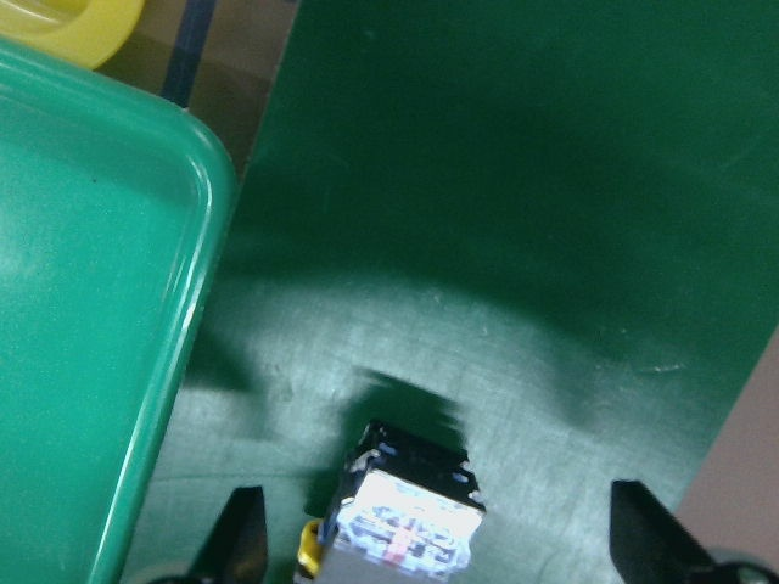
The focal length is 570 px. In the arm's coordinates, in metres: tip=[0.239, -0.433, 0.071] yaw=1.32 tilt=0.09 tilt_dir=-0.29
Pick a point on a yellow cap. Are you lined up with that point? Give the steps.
Yellow cap: pixel (79, 31)
Where the gripper would land: (433, 495)
Gap right in the picture ≈ -0.104 m
Gap up in the picture ≈ 0.134 m
Picture right, in the arm's axes = (cos(yaw), sin(yaw)) = (cos(1.32), sin(1.32)) = (0.248, 0.969)
Picture up, in the arm's axes = (-sin(yaw), cos(yaw)) = (-0.969, 0.248)
Move = gap right · picture right + gap up · picture up = -0.104 · (0.248, 0.969) + 0.134 · (-0.969, 0.248) = (-0.156, -0.068) m
Target = tip + move = (0.239, -0.433) + (-0.156, -0.068) = (0.083, -0.501) m
Length of the move = √((-0.156)² + (-0.068)²) = 0.170 m
Lined up (within 0.02 m)? 0.170 ≥ 0.02, so no
